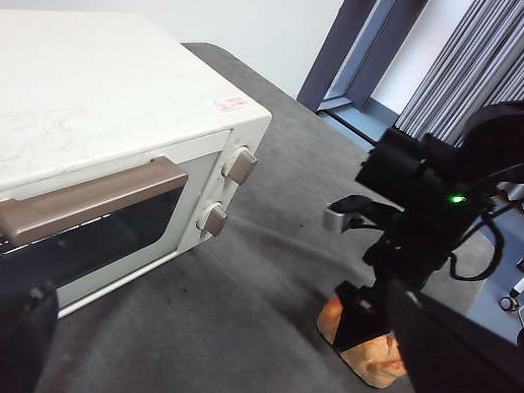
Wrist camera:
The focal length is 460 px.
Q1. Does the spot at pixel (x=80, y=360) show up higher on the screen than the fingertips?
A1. No.

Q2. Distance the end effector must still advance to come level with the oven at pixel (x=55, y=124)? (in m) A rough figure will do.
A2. About 0.19 meters.

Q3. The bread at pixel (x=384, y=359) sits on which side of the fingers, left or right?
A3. That's right.

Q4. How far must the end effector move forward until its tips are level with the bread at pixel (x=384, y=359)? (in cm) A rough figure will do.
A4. The bread at pixel (x=384, y=359) is 28 centimeters ahead.

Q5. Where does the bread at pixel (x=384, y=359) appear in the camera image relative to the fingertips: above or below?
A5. In the camera image, the bread at pixel (x=384, y=359) is below the fingertips.

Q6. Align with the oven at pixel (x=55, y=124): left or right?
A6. Pretty sure it's left.

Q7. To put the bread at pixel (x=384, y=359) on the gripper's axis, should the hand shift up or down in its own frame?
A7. Move down.

